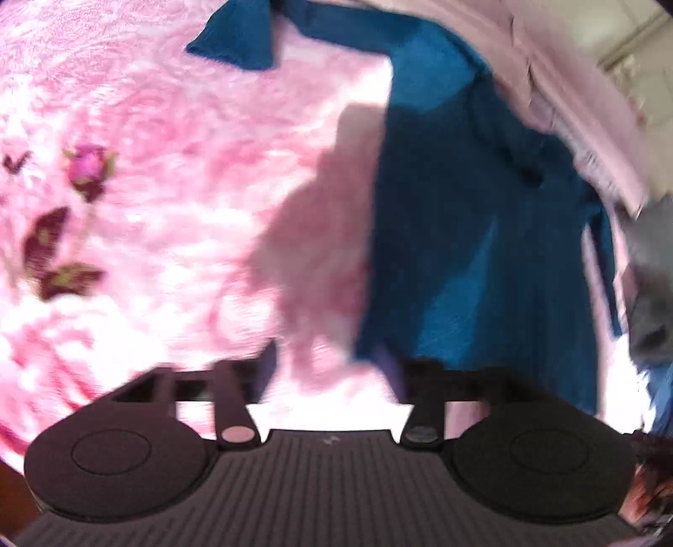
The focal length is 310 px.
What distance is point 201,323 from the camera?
0.162 metres

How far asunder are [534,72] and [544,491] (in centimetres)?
77.4

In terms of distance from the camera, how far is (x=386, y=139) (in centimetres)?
27.7

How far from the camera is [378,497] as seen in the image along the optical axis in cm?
4.5

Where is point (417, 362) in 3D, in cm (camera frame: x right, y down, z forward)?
(2.9, 2.9, 10.1)

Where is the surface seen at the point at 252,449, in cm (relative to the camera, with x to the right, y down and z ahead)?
(-1.7, 3.7, 5.9)

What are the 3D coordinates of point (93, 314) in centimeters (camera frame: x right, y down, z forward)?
(-12.8, 2.1, 13.4)

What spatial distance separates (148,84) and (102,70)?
0.190ft

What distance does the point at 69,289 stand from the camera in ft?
0.429

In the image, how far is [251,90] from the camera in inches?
9.36

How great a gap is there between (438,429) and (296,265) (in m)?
0.150

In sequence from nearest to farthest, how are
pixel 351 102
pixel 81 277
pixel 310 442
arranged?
pixel 310 442, pixel 81 277, pixel 351 102

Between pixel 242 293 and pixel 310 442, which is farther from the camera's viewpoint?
pixel 242 293

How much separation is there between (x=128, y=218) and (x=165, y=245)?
0.030 metres

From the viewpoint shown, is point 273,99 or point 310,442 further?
point 273,99

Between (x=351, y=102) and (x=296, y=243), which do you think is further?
(x=351, y=102)

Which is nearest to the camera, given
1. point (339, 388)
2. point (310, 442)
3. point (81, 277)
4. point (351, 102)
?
point (310, 442)

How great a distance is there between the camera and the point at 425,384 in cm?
8.5

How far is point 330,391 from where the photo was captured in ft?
0.609

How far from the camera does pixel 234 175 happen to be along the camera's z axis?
20.2 cm

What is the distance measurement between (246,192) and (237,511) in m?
0.191

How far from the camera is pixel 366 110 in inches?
11.28

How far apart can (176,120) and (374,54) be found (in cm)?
28.5
